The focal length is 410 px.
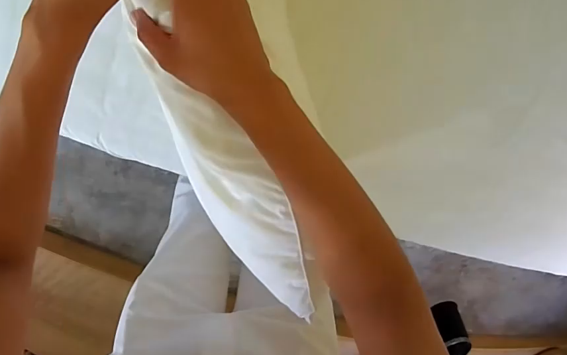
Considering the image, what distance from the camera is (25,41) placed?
24.9 cm

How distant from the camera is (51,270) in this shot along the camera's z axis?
64.63 inches

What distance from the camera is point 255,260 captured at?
47.9 centimetres

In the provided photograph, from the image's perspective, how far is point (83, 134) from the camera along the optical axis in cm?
71.5

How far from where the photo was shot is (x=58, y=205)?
1566 mm

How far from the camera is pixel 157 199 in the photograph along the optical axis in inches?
58.59

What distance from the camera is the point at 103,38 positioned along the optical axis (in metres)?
0.610

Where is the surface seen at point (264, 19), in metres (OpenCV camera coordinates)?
(-0.017, -0.170, 0.419)

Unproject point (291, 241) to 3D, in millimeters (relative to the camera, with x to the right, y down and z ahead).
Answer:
(10, 70, 442)

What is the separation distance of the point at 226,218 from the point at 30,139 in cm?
25.6

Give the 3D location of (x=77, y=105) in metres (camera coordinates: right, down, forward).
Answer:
(-0.380, -0.126, 0.676)

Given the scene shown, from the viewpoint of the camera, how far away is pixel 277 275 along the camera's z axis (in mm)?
471

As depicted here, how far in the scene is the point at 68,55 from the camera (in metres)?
0.271
